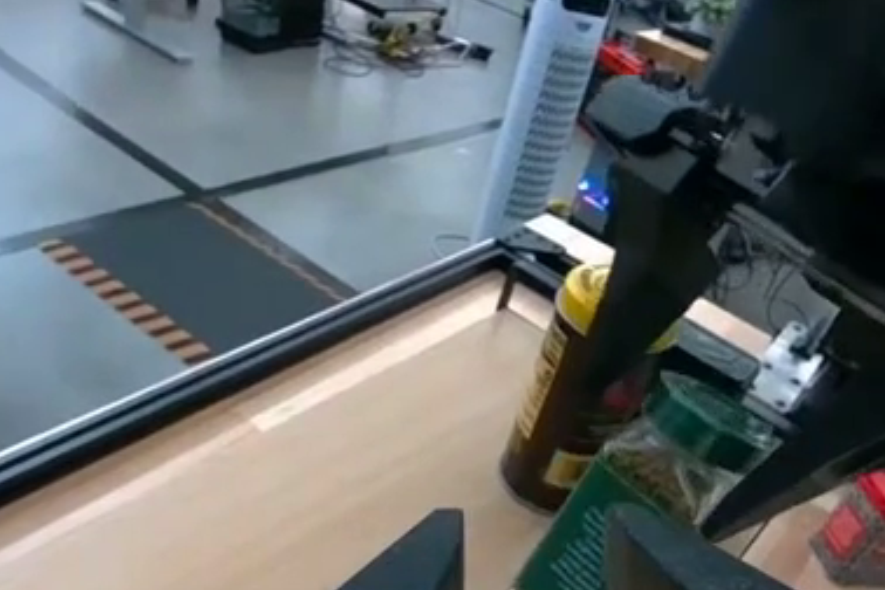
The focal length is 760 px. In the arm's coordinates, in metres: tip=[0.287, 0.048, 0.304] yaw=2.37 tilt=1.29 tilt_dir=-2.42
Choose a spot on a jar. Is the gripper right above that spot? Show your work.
Jar: at (670, 464)
Going straight down, the gripper lands: below the image
Gap right in the image ≈ 0.075 m
Gap up in the image ≈ 0.108 m
Image right, in the arm's axes = (cos(yaw), sin(yaw)) = (cos(2.37), sin(2.37)) = (-0.717, 0.697)
Image up, in the arm's axes = (-sin(yaw), cos(yaw)) = (-0.697, -0.717)
Move = gap right * image right + gap up * image up = 0.075 * (-0.717, 0.697) + 0.108 * (-0.697, -0.717) = (-0.129, -0.025) m
Target = tip + move = (0.287, 0.048) + (-0.129, -0.025) = (0.158, 0.023) m
Length of the move = sqrt((-0.129)^2 + (-0.025)^2) = 0.131 m
Lined up (within 0.02 m)? 0.131 >= 0.02, so no
